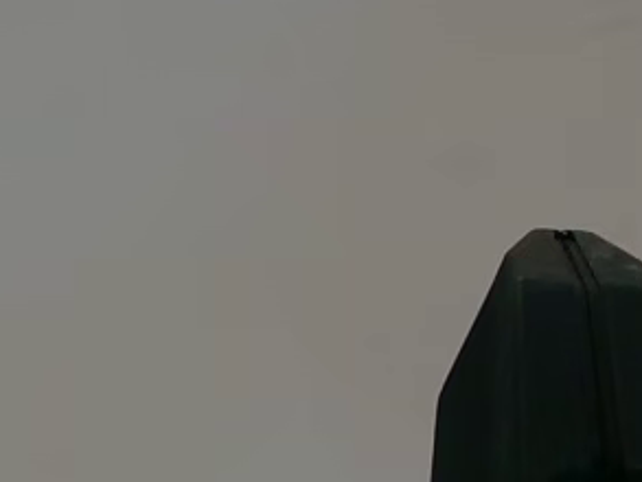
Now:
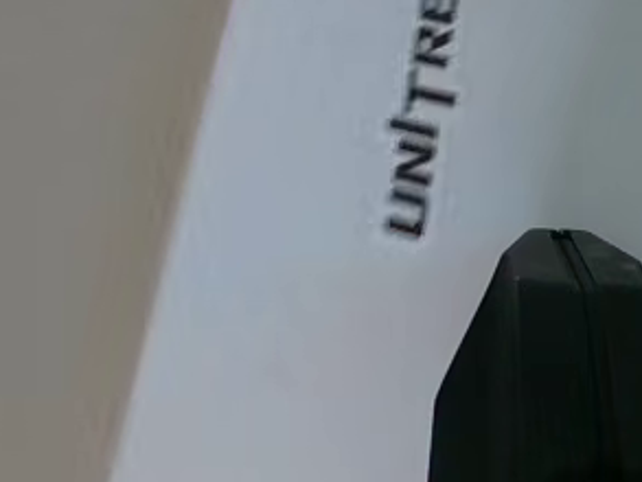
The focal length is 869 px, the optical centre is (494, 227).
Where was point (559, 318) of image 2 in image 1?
on the gripper
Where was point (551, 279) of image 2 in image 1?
on the gripper
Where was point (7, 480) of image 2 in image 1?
out of view
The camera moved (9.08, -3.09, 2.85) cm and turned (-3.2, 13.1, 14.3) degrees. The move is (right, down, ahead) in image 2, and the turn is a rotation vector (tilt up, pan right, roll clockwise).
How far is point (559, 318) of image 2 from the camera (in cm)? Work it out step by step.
Same point in image 1: it moves with the camera, so can't triangulate
Estimated depth ≈ 9.0 cm
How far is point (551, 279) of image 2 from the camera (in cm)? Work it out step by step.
Same point in image 1: it moves with the camera, so can't triangulate
Estimated depth ≈ 9.6 cm
